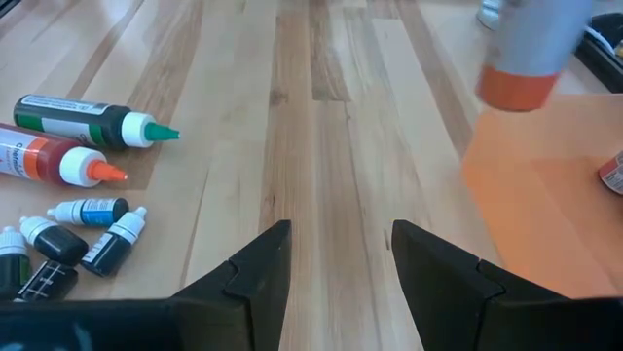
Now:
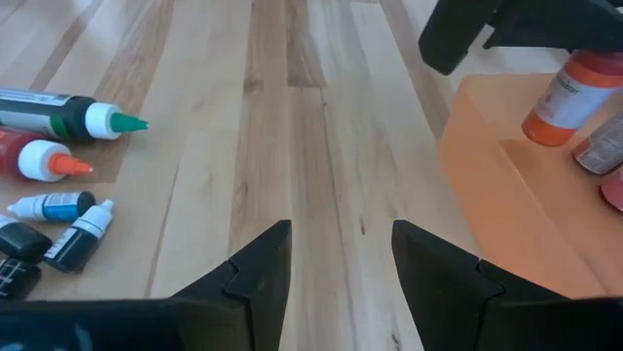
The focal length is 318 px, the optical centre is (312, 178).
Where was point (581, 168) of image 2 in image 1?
[607, 189]
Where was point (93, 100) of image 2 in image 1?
[129, 110]
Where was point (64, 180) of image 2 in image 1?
[99, 186]
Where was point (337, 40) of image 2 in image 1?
[359, 55]
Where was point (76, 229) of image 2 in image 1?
[112, 234]
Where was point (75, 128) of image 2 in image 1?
[111, 136]
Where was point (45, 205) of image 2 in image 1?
[83, 210]
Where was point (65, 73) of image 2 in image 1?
[100, 82]
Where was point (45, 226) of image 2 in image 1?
[82, 230]
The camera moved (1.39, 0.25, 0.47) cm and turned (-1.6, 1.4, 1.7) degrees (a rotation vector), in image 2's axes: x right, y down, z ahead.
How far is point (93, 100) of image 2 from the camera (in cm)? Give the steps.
Match in image 1: (129, 110)
Lens distortion: small
Corrected for the turn = (129, 110) rotated by (1.6, -1.4, -1.7) degrees = (115, 105)
Disparity in x = 115 - 93 = 22 px
Pixels from centre = 115 - 312 = -197 px
Depth = (focal length × move right - pixels from centre × move ahead) / disparity = (318 × 1.39 - (-197) × 0.47) / 22 = (442.02 - (-92.59)) / 22 = 534.61 / 22 = 24.3 cm
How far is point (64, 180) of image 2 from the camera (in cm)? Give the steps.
Match in image 1: (99, 186)
Lens distortion: small
Corrected for the turn = (99, 186) rotated by (1.6, -1.4, -1.7) degrees = (88, 184)
Disparity in x = 88 - 64 = 24 px
Pixels from centre = 88 - 312 = -224 px
Depth = (focal length × move right - pixels from centre × move ahead) / disparity = (318 × 1.39 - (-224) × 0.47) / 24 = (442.02 - (-105.28)) / 24 = 547.3 / 24 = 22.8 cm
